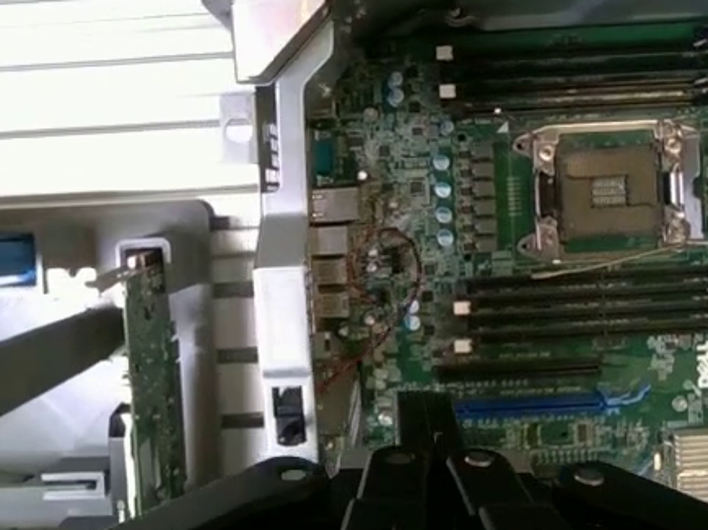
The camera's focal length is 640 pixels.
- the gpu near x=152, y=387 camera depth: 32.8 centimetres
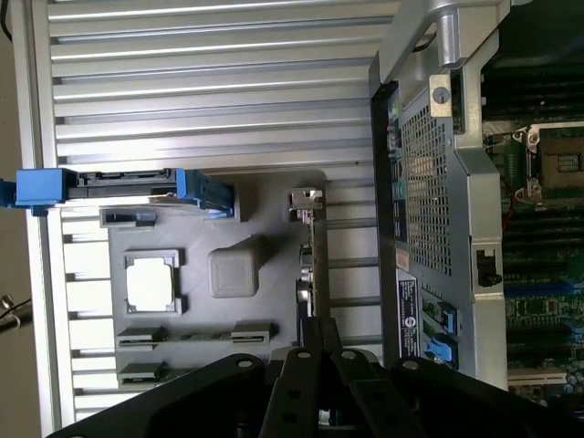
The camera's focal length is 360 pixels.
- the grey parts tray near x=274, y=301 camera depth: 35.5 centimetres
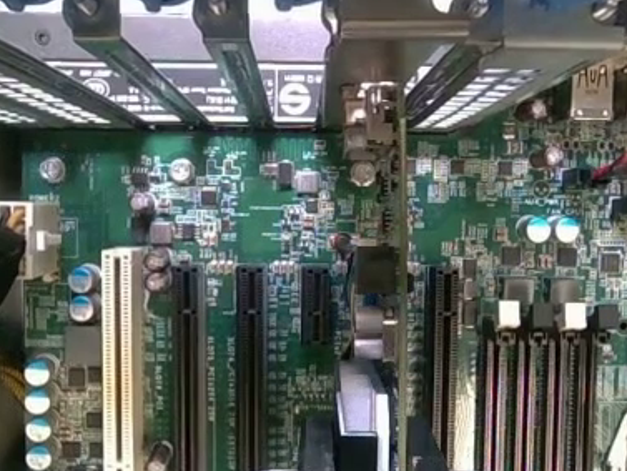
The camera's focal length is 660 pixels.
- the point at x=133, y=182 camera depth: 21.1 centimetres
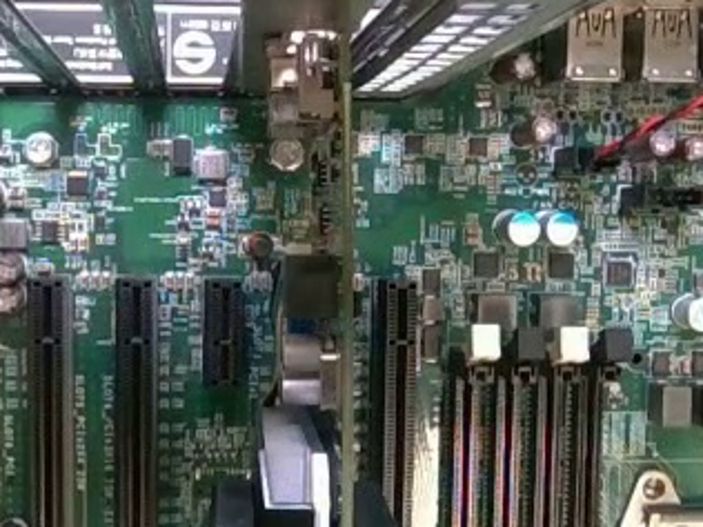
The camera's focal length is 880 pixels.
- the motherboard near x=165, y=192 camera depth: 20.5 centimetres
